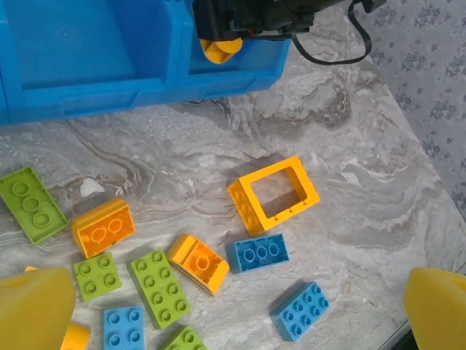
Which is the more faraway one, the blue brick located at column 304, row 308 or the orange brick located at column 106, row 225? The blue brick.
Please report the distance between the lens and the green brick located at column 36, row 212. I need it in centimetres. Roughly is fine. 29 cm.
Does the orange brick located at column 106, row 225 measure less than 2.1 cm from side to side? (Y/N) N.
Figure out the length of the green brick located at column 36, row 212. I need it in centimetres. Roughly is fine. 6 cm.
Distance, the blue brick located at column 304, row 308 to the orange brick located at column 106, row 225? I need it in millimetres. 223 mm.
